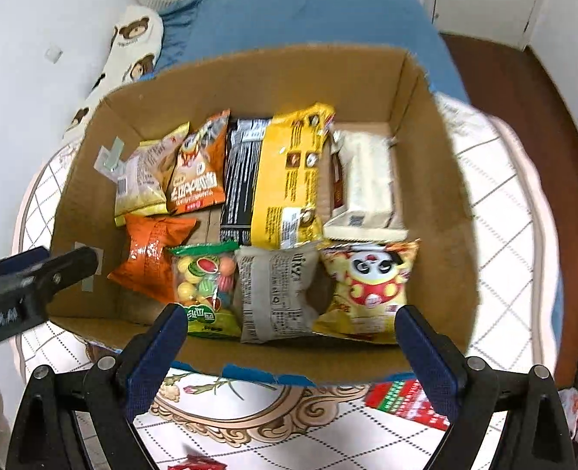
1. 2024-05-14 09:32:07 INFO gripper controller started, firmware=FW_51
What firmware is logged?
FW_51
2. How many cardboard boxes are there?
There is one cardboard box.
3. From the camera's viewpoint, is the point at (475, 229) closer in than the cardboard box at (443, 215)? (Y/N)
Y
4. Report the depth value at the red-and-green pack at (404, 403). A rough figure will do. Don't use digits.
Nineteen centimetres
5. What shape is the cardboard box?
The cardboard box is roughly rectangular.
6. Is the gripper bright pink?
No, it's black.
